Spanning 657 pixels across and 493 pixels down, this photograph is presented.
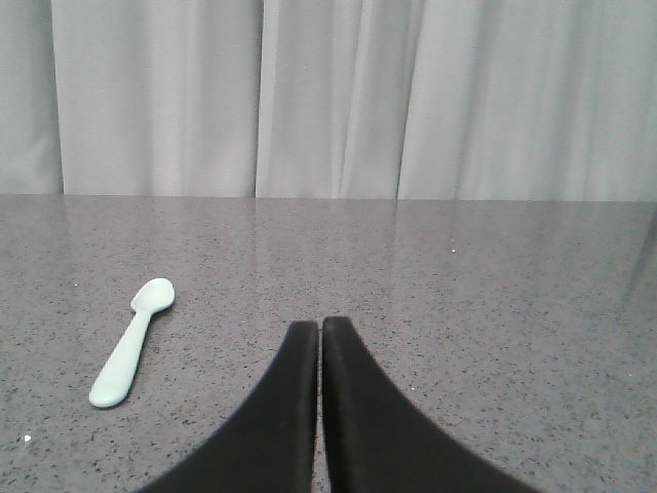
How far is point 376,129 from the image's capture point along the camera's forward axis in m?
0.786

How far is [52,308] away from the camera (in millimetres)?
415

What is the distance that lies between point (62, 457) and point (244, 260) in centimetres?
28.8

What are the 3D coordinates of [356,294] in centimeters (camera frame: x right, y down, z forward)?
(3.6, 6.4, 47.1)

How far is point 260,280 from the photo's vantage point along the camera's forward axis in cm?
48.7

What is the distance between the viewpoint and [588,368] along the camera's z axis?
14.72 inches

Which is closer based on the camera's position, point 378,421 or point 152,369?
point 378,421

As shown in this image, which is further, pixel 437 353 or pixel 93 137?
pixel 93 137

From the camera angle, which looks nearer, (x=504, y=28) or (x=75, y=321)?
(x=75, y=321)

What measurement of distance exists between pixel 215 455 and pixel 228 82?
0.714 metres

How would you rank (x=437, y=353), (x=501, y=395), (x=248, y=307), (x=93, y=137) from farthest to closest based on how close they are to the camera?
(x=93, y=137) → (x=248, y=307) → (x=437, y=353) → (x=501, y=395)

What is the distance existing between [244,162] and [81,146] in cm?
22.9

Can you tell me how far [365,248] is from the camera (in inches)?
23.44

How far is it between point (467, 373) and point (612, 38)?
723 millimetres

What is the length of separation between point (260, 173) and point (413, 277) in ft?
1.128

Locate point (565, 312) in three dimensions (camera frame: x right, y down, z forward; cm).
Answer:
(22.1, 7.8, 45.9)

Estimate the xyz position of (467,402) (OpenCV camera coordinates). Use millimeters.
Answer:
(96, 113, 327)

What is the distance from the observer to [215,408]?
0.308 metres

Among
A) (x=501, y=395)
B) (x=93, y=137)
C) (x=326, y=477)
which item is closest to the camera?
(x=326, y=477)

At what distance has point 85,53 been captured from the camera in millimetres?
689

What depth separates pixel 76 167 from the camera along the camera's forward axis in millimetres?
733

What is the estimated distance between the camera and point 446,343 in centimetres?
39.5

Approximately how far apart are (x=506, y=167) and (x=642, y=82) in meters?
0.257
